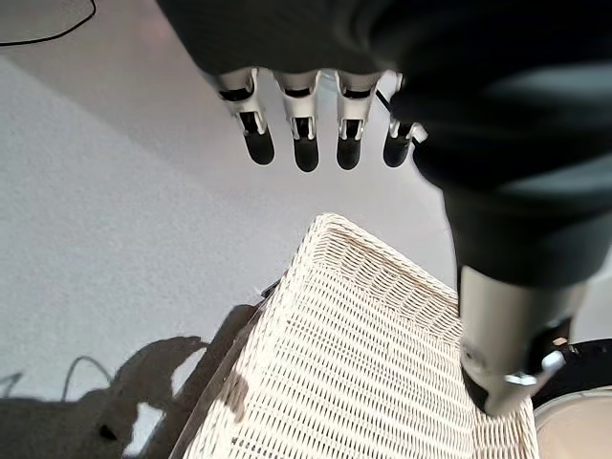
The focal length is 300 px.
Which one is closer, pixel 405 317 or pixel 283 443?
pixel 283 443

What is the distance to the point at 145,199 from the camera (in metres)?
0.447

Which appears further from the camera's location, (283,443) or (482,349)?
(283,443)

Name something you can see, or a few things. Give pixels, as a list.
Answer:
- basket [363,363]

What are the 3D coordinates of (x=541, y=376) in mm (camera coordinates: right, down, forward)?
(75, 43, 98)

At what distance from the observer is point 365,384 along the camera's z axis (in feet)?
1.211

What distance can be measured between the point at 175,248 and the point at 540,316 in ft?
1.429

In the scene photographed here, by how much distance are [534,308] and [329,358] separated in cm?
31.7

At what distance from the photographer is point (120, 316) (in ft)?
1.182

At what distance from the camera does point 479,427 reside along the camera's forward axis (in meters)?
0.402

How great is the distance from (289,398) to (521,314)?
29.7 centimetres

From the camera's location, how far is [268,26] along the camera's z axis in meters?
0.070

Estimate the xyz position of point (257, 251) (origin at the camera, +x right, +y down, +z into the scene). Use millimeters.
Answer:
(-87, 7, 471)

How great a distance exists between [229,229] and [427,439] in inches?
15.54

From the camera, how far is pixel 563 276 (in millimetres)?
67

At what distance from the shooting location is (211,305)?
0.404 metres

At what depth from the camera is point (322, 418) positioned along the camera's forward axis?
323 mm

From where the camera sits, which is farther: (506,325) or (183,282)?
(183,282)
